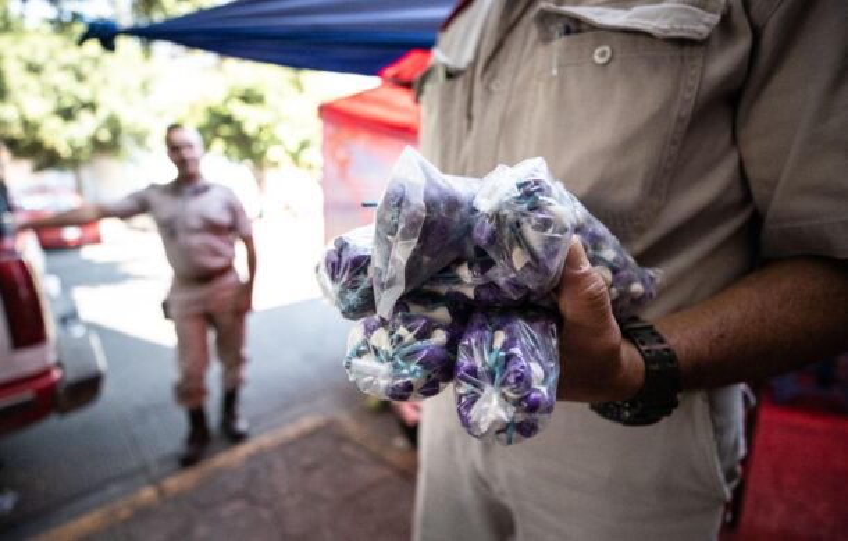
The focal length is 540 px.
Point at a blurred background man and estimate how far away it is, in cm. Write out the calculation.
Position in the image: (195, 277)
Edge pixels: (167, 130), (228, 438)
Span in the image = √((228 - 167)² + (438 - 130)²) = 314 px
Real span ≈ 166.3 cm
Distance from the camera = focal length · real span / span in the image = 540 · 166.3 / 314 = 286.0 cm
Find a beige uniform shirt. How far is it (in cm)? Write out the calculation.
Position in the image: (193, 239)
Edge pixels: (168, 182), (225, 308)
Span in the image = √((225 - 168)² + (308 - 182)²) = 138 px
Real span ≈ 71.9 cm
Distance from the camera = focal length · real span / span in the image = 540 · 71.9 / 138 = 281.3 cm
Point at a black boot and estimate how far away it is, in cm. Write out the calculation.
Position in the image: (195, 438)
Edge pixels: (191, 465), (200, 408)
Span in the image = √((200 - 191)² + (465 - 408)²) = 58 px
Real span ≈ 30.6 cm
Distance from the camera = focal length · real span / span in the image = 540 · 30.6 / 58 = 284.9 cm
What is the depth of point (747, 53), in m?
1.056
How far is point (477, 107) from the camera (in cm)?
127.3
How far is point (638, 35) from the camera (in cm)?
110.5
